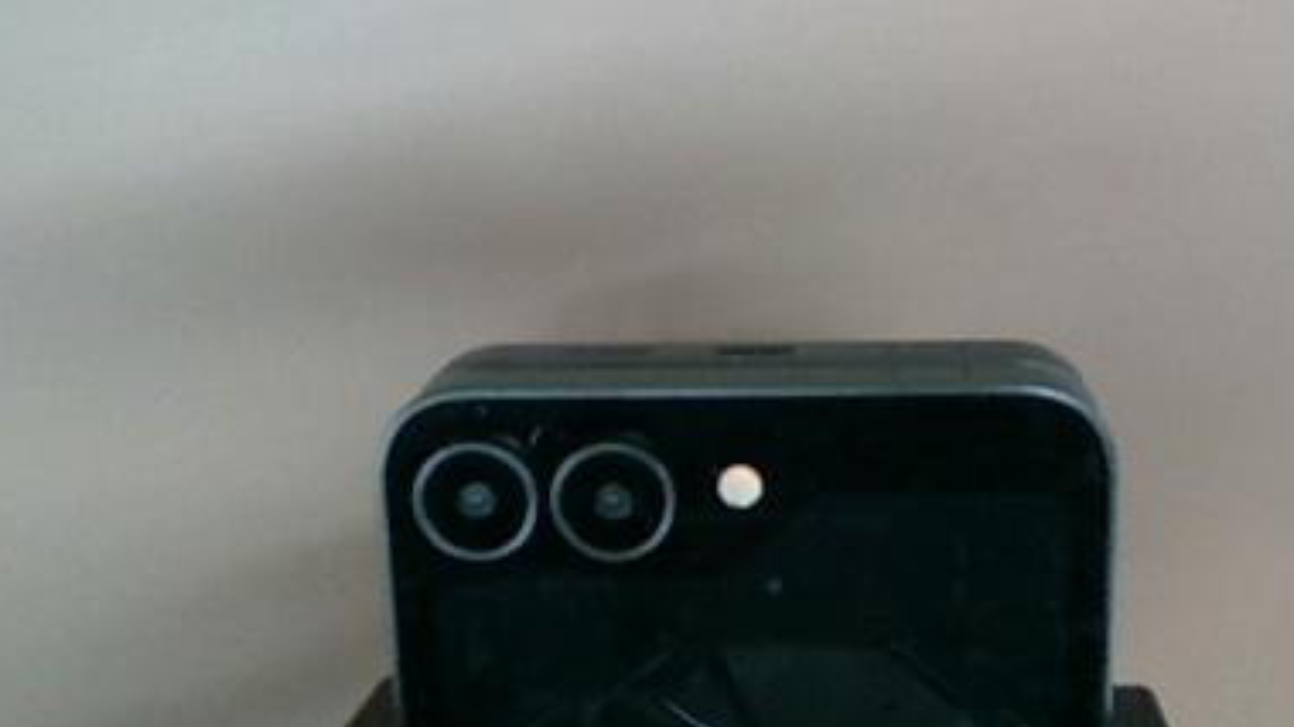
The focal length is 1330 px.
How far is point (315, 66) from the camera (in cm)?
21.3
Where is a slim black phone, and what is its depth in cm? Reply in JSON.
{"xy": [756, 609], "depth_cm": 13.6}
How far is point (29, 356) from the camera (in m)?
0.208
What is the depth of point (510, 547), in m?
0.134
